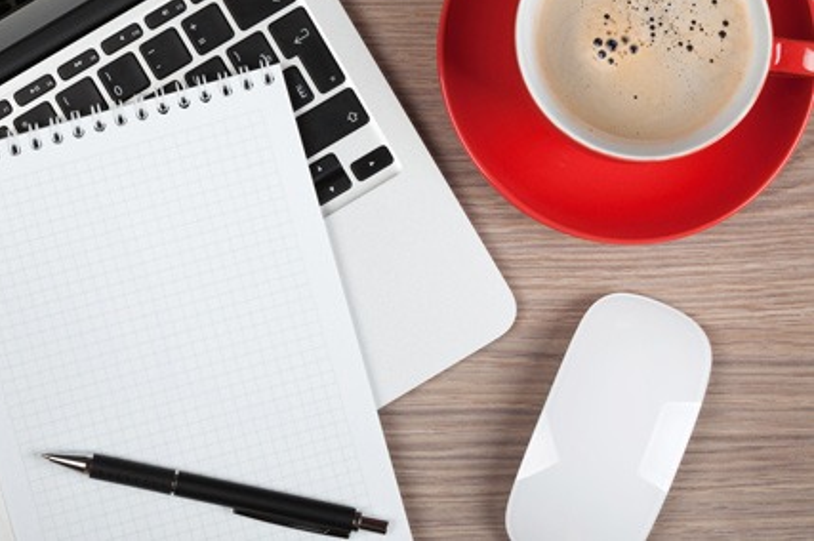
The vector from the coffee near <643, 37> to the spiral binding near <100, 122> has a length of 0.215 metres.
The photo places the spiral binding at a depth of 0.677 metres.
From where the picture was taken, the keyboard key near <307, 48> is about 0.682 metres away.
